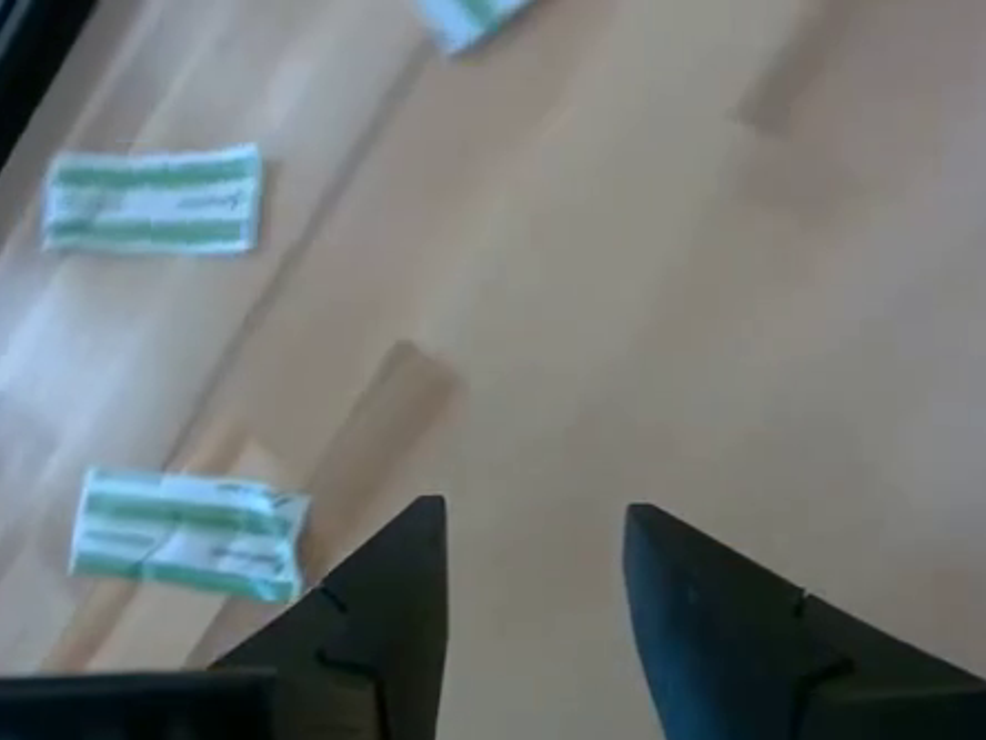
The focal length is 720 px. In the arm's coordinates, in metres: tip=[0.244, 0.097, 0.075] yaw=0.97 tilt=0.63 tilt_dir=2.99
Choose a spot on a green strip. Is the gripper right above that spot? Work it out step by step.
Green strip: at (163, 176)
Where the gripper would land: (610, 542)
Error right in the image ≈ -0.145 m
Error up in the image ≈ 0.124 m
Image right, in the arm's axes = (cos(yaw), sin(yaw)) = (cos(0.97), sin(0.97)) = (0.565, 0.825)
Image up, in the arm's axes = (-sin(yaw), cos(yaw)) = (-0.825, 0.565)
Move = error right · image right + error up · image up = -0.145 · (0.565, 0.825) + 0.124 · (-0.825, 0.565) = (-0.184, -0.050) m
Target = tip + move = (0.244, 0.097) + (-0.184, -0.050) = (0.060, 0.047) m
Distance to move = √((-0.184)² + (-0.050)²) = 0.191 m
Lined up (within 0.02 m)? 0.191 ≥ 0.02, so no
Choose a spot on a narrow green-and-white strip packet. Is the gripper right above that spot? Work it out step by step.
Narrow green-and-white strip packet: at (192, 532)
Where the gripper would land: (610, 542)
Error right in the image ≈ -0.130 m
Error up in the image ≈ 0.004 m
Image right, in the arm's axes = (cos(yaw), sin(yaw)) = (cos(0.97), sin(0.97)) = (0.565, 0.825)
Image up, in the arm's axes = (-sin(yaw), cos(yaw)) = (-0.825, 0.565)
Move = error right · image right + error up · image up = -0.130 · (0.565, 0.825) + 0.004 · (-0.825, 0.565) = (-0.077, -0.105) m
Target = tip + move = (0.244, 0.097) + (-0.077, -0.105) = (0.167, -0.008) m
Distance to move = √((-0.077)² + (-0.105)²) = 0.130 m
Lined up (within 0.02 m)? 0.130 ≥ 0.02, so no
